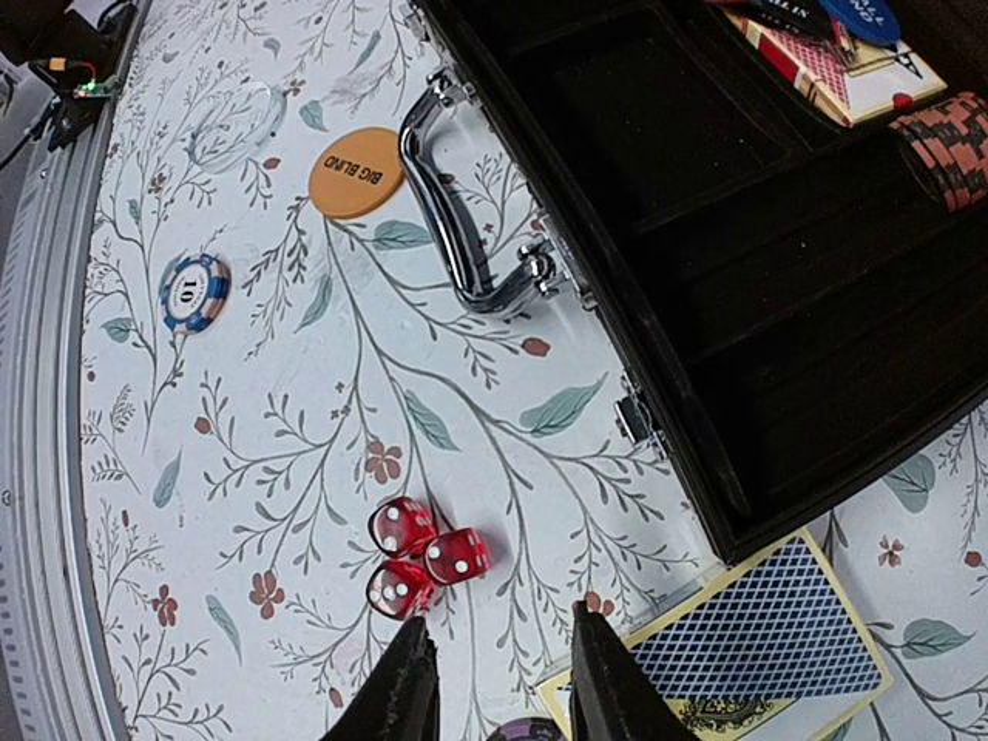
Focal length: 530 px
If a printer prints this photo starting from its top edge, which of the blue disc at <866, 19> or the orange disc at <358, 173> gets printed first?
the blue disc
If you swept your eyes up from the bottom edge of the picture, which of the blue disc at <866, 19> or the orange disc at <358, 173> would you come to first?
the orange disc
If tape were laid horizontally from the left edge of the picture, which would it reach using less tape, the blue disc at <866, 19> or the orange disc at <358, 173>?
the orange disc
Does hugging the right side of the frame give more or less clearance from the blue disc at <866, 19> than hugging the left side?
less
